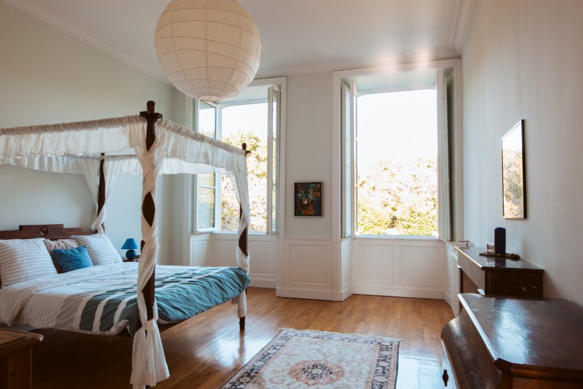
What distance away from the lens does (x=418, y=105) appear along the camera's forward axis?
585cm

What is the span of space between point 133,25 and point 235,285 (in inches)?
131

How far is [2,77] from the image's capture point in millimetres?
3886

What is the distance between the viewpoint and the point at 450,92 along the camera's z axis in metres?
5.32

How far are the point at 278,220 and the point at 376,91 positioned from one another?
8.50 ft

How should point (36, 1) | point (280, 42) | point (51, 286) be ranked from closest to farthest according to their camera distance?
point (51, 286), point (36, 1), point (280, 42)

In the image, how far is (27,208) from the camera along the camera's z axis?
4.10 metres

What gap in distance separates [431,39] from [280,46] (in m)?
1.96

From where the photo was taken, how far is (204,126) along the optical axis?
638 cm

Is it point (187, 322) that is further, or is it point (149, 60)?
point (149, 60)

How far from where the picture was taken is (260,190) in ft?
21.6

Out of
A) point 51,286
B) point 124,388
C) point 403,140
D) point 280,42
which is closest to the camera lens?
point 124,388

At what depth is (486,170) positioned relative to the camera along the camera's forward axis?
349cm

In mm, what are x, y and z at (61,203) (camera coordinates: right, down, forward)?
(-2696, 109, 4472)

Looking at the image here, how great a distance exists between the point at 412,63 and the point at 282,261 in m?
3.40

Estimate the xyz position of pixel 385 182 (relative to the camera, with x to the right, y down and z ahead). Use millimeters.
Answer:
(1548, -201, 6155)

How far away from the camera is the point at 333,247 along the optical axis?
537 centimetres

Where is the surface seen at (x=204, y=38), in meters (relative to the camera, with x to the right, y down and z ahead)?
(-0.53, -0.94, 2.31)

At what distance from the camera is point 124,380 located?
278 cm

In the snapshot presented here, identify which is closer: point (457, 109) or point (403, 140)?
point (457, 109)

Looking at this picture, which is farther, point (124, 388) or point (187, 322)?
point (187, 322)

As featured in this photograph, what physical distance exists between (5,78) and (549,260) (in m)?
4.95

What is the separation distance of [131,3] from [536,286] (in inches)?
177
